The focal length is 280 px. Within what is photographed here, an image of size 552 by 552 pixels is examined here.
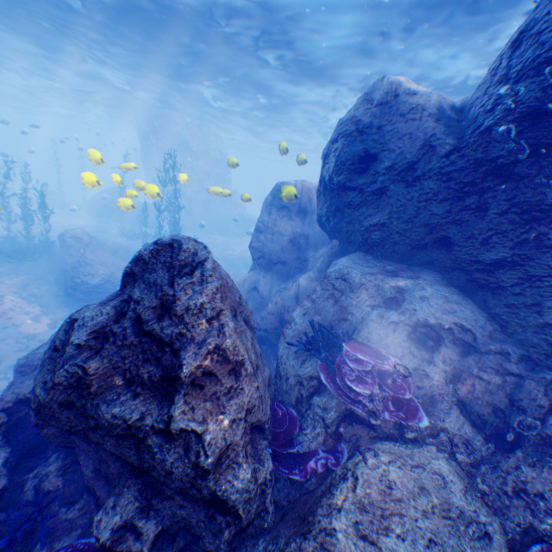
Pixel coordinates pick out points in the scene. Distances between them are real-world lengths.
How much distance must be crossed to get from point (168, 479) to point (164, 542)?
92 centimetres

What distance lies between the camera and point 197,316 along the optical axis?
9.71 feet

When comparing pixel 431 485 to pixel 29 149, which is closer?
pixel 431 485

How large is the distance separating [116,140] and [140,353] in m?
81.0

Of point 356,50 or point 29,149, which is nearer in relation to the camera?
point 356,50

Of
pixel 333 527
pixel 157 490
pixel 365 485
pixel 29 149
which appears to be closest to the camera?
pixel 333 527

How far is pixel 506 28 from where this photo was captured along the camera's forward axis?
32.7 feet

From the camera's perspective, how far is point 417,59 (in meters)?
12.8

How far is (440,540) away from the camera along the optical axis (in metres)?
2.29

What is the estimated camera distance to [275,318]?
26.3 feet

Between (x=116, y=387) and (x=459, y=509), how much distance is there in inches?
139

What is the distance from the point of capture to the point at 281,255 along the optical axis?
10.8 meters

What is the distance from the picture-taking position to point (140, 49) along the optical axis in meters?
16.1

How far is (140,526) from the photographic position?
285 centimetres

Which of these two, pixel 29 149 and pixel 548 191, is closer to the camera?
pixel 548 191

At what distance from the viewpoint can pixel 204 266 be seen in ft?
10.3

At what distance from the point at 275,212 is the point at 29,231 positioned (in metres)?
17.6

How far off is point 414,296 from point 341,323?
4.72 feet

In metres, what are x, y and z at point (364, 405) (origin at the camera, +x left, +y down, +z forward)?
(-1.19, 1.75, 3.72)

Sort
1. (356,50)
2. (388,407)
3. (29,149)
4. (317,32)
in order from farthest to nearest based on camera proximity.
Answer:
(29,149) > (356,50) > (317,32) > (388,407)

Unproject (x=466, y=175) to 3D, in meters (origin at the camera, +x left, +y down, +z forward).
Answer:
(-3.04, -1.60, 4.41)

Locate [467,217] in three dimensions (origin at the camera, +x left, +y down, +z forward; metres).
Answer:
(-3.16, -0.96, 4.56)

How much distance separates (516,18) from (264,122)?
22673 millimetres
